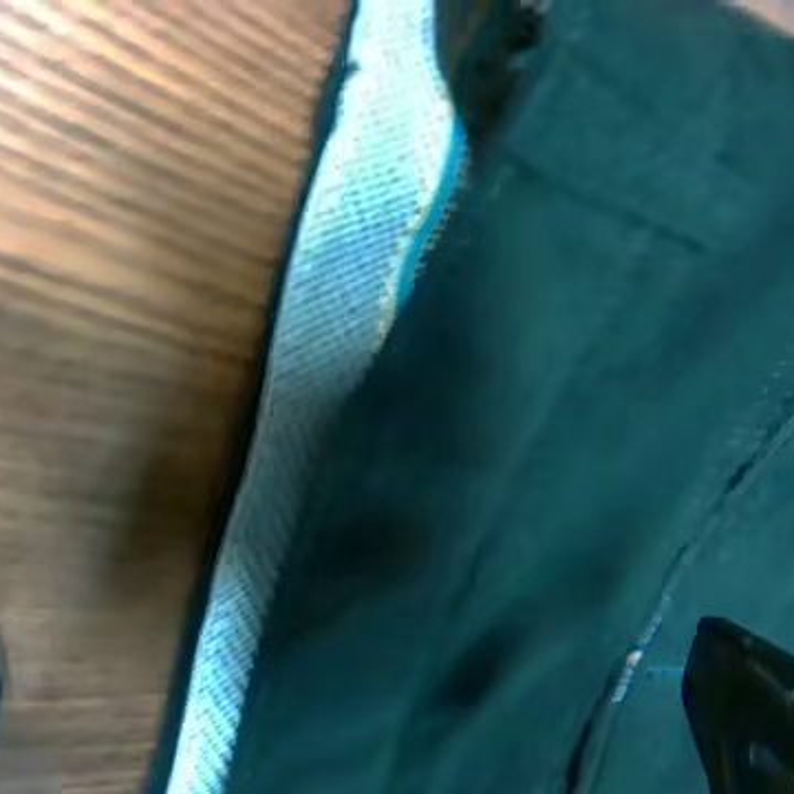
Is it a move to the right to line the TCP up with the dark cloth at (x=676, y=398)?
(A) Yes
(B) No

A

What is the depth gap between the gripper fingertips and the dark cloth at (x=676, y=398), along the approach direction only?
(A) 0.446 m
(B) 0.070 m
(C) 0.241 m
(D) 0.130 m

B

